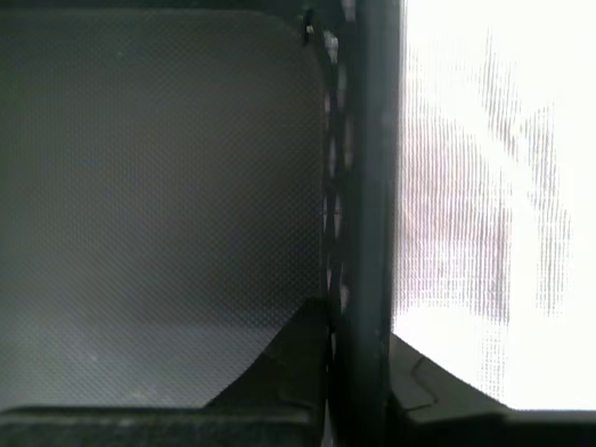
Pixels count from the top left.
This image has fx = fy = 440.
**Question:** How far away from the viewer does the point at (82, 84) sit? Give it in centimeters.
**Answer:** Somewhere near 11.4 centimeters.

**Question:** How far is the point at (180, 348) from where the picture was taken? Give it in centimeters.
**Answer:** It's about 11.7 centimeters away.

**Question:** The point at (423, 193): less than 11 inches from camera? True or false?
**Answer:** true

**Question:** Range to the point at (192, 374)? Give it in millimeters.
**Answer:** That's 117 millimeters.

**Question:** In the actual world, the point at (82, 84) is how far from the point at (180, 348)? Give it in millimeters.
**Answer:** It comes to 73 millimeters.

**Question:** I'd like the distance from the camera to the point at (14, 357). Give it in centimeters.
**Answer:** About 11.8 centimeters.

